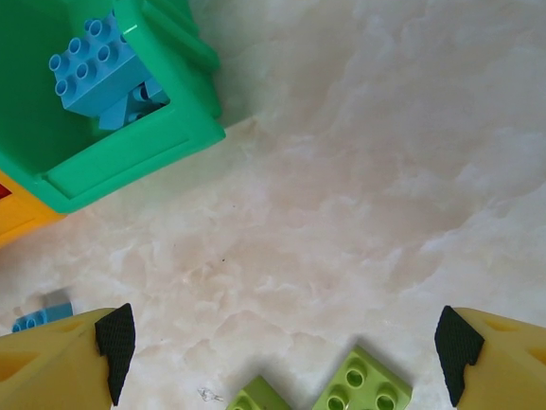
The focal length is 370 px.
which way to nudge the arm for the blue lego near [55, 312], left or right In this image, the blue lego near [55, 312] sits on the gripper's left.
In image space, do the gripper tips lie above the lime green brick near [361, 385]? Yes.
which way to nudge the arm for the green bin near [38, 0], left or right In this image, the green bin near [38, 0] sits on the gripper's left.
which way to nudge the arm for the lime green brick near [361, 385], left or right In this image, the lime green brick near [361, 385] sits on the gripper's right.
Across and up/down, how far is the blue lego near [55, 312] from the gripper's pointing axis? In the end effector's frame, pointing the fingers straight at the blue lego near [55, 312] calls for a shift of 15.4 cm left and 11.4 cm down.
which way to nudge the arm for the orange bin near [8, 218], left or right In this image, the orange bin near [8, 218] sits on the gripper's left.
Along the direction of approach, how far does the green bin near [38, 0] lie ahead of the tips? Depth-wise, along the approach, the green bin near [38, 0] lies in front of the fingers by 22.2 cm.
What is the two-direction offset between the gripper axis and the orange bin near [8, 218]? The sideways and vertical offset from the gripper's axis to the orange bin near [8, 218] is 17.4 cm left and 4.8 cm down.
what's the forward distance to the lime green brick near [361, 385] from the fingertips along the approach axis The lime green brick near [361, 385] lies ahead of the gripper tips, along the gripper axis, by 4.4 cm.
